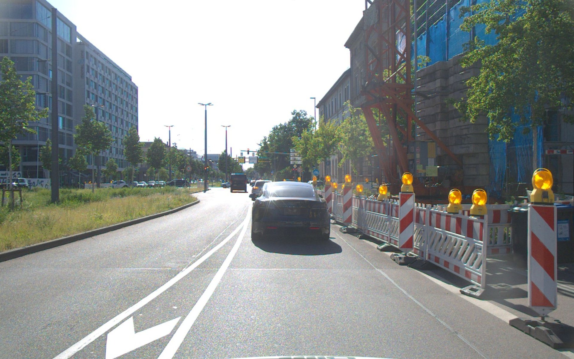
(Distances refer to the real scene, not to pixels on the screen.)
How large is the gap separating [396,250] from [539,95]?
439 cm

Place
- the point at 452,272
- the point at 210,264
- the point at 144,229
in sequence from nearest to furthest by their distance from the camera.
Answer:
the point at 452,272 < the point at 210,264 < the point at 144,229

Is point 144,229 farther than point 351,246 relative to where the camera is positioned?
Yes

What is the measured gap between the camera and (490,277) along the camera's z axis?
26.0 ft

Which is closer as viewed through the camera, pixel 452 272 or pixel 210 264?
pixel 452 272

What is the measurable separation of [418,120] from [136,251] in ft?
36.7

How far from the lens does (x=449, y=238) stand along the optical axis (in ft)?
26.2

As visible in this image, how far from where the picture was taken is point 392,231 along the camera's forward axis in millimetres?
10898

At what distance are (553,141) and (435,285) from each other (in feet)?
31.6

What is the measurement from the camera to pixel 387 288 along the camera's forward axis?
710cm

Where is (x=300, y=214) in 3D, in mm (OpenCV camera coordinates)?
(198, 835, 11250)

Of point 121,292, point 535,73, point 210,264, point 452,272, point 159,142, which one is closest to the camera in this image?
point 121,292

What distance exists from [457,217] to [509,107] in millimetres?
6432

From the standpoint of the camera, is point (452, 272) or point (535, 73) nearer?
point (452, 272)

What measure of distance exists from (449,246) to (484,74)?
26.2 ft

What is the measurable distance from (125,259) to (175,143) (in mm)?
52168

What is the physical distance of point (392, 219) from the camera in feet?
35.6

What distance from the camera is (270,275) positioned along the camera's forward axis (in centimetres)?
772

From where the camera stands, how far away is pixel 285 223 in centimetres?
1106

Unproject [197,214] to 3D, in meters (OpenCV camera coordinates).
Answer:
(-4.04, 1.54, 20.68)

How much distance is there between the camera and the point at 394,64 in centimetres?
1598

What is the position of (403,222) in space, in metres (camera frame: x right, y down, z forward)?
(2.16, 0.84, 9.33)

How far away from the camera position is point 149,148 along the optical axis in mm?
49073
